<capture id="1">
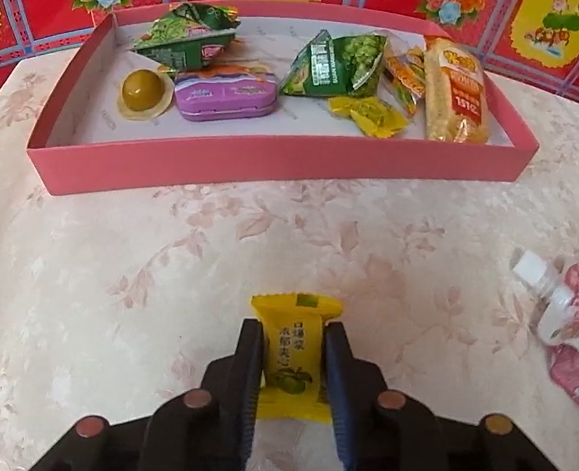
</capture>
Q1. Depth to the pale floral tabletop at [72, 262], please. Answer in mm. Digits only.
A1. 135

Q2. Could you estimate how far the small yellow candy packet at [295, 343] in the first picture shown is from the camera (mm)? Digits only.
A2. 109

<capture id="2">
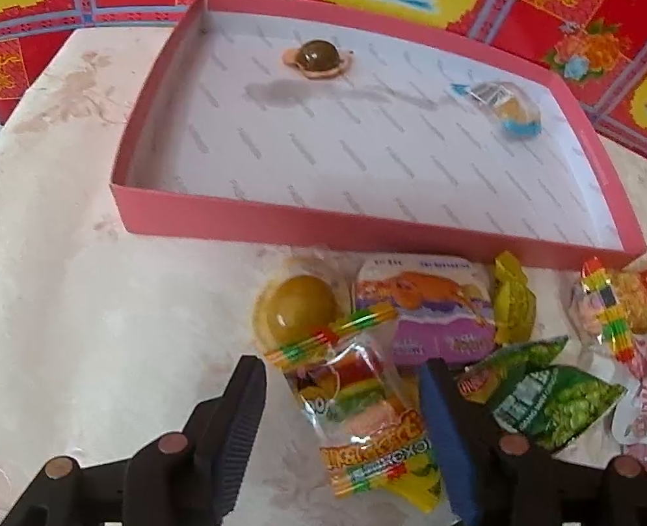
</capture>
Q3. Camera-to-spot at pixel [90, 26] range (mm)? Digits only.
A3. 228

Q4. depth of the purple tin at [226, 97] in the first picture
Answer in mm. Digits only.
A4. 180

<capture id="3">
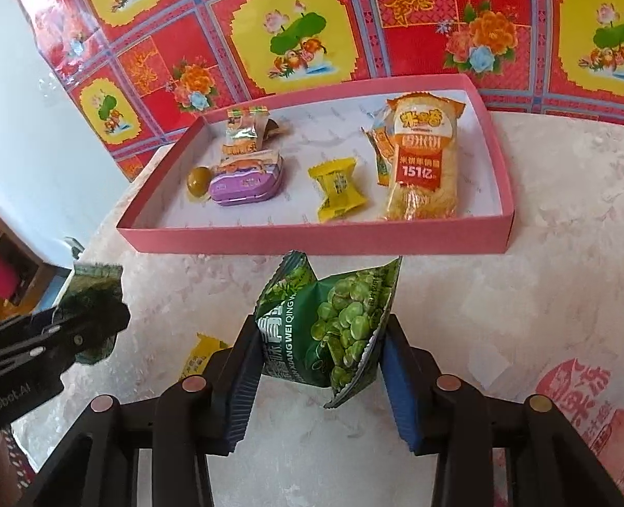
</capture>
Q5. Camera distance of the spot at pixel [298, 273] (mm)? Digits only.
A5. 120

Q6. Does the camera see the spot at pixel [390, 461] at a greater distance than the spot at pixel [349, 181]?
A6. No

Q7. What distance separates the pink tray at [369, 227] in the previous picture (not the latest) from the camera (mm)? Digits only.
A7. 155

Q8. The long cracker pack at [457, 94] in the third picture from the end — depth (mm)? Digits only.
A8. 181

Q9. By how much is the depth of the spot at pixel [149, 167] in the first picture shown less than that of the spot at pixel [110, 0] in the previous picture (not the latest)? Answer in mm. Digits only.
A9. 64

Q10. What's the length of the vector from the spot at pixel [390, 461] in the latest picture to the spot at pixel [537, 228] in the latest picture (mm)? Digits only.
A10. 155

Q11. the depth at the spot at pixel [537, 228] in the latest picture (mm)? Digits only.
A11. 161

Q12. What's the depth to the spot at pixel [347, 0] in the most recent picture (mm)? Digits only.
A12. 204

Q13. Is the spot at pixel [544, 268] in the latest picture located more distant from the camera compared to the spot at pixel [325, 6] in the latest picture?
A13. No

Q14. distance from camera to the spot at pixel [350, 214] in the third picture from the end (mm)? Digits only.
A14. 165

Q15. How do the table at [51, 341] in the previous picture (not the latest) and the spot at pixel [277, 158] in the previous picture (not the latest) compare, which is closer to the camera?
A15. table at [51, 341] in the previous picture (not the latest)

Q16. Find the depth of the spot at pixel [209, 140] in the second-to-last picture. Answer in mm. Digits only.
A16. 191

